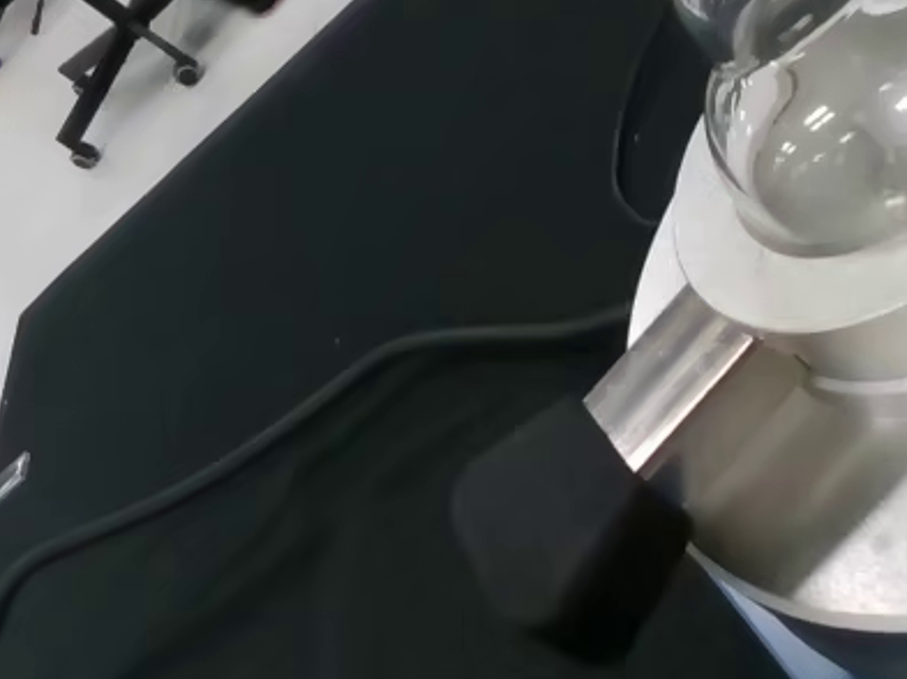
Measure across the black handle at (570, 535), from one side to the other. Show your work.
Physical span ≈ 2.9 cm
Edge pixels: (497, 605), (634, 475)
Apparent span = √((634 - 497)² + (605 - 475)²) = 189 px
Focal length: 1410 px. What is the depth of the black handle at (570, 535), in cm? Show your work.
Depth = focal length · physical span / apparent span = 1410 · 2.9 / 189 = 21.6 cm
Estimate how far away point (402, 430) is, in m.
0.47
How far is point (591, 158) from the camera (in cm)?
48.9
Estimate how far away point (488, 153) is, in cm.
53.7
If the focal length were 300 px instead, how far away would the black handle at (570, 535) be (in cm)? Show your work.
Depth = focal length · physical span / apparent span = 300 · 2.9 / 189 = 4.6 cm
